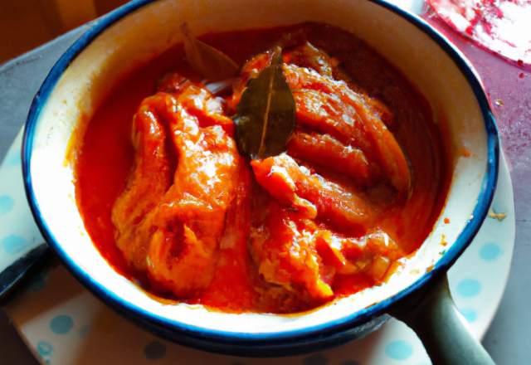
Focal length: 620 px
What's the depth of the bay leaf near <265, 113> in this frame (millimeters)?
304 mm.
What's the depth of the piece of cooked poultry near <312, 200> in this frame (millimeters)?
288 mm.
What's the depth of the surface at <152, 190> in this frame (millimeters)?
292 mm.
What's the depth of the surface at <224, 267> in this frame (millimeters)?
283 mm.
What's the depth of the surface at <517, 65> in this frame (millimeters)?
416 mm.
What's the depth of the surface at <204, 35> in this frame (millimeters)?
343 mm.
